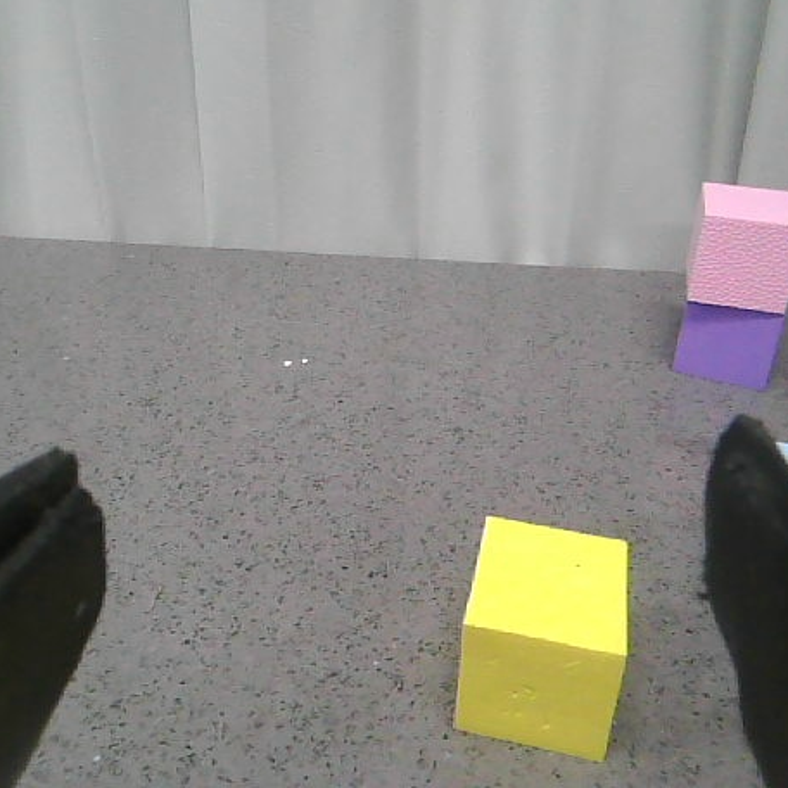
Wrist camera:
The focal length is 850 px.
Operator: teleop here, will the yellow foam cube located at [546, 619] fit between the pads at 0.11m open?
(a) Yes
(b) No
Robot: a
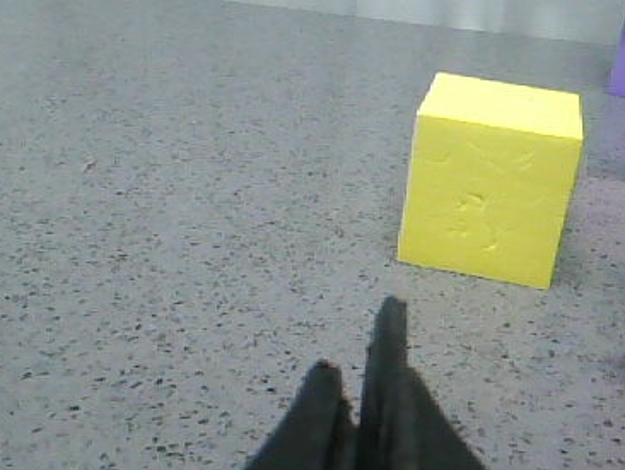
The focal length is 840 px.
Operator: teleop here, will the yellow cube located at [497, 146] fit between the pads at 0.1m open?
(a) Yes
(b) No
Robot: a
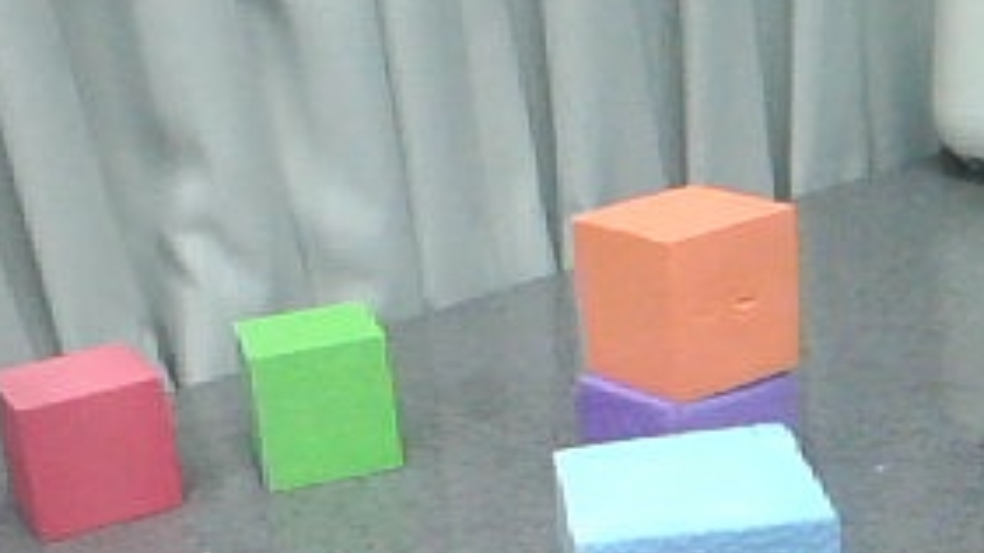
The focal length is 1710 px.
Operator: teleop here, will the red foam cube located at [85, 418] fit between the pads at 0.1m open?
(a) No
(b) Yes
Robot: b
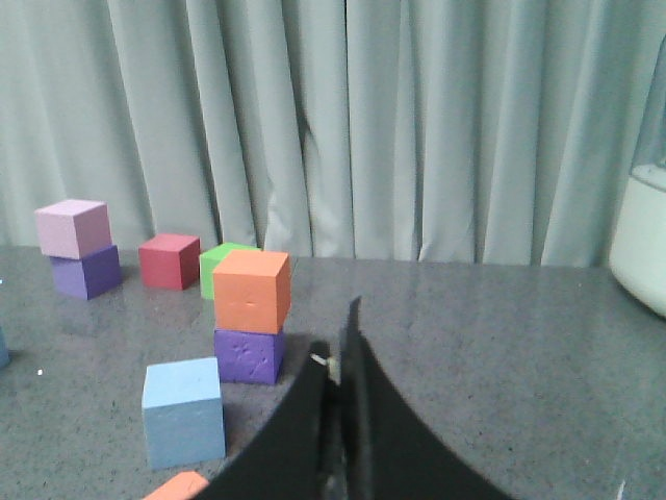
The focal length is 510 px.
Operator: teleop here, will the large orange cube located at [251, 280] fit between the pads at 0.18m open?
(a) Yes
(b) No
Robot: a
